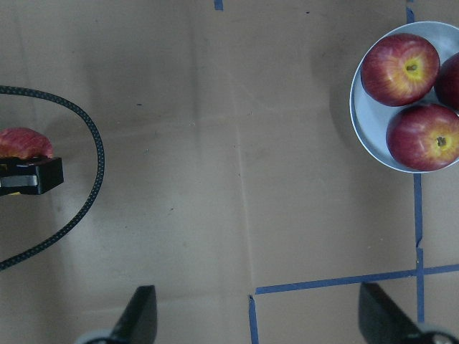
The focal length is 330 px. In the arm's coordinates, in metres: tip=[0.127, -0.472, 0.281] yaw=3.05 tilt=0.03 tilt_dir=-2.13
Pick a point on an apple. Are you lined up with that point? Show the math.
Apple: pixel (400, 67)
Spot straight below the gripper: (238, 201)
Offset right in the picture ≈ 0.172 m
Offset up in the picture ≈ 0.151 m
Picture right, in the arm's axes = (cos(yaw), sin(yaw)) = (cos(3.05), sin(3.05)) = (-0.996, 0.091)
Picture up, in the arm's axes = (-sin(yaw), cos(yaw)) = (-0.091, -0.996)
Move = offset right × picture right + offset up × picture up = 0.172 × (-0.996, 0.091) + 0.151 × (-0.091, -0.996) = (-0.185, -0.135) m
Goal = tip + move = (0.127, -0.472) + (-0.185, -0.135) = (-0.058, -0.607) m
Distance to move = √((-0.185)² + (-0.135)²) = 0.229 m
Lined up (within 0.02 m)? 0.229 ≥ 0.02, so no
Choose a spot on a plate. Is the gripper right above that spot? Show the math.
Plate: pixel (370, 116)
Spot straight below the gripper: (238, 201)
Offset right in the picture ≈ 0.168 m
Offset up in the picture ≈ 0.107 m
Picture right, in the arm's axes = (cos(yaw), sin(yaw)) = (cos(3.05), sin(3.05)) = (-0.996, 0.091)
Picture up, in the arm's axes = (-sin(yaw), cos(yaw)) = (-0.091, -0.996)
Move = offset right × picture right + offset up × picture up = 0.168 × (-0.996, 0.091) + 0.107 × (-0.091, -0.996) = (-0.177, -0.091) m
Goal = tip + move = (0.127, -0.472) + (-0.177, -0.091) = (-0.050, -0.563) m
Distance to move = √((-0.177)² + (-0.091)²) = 0.199 m
Lined up (within 0.02 m)? 0.199 ≥ 0.02, so no
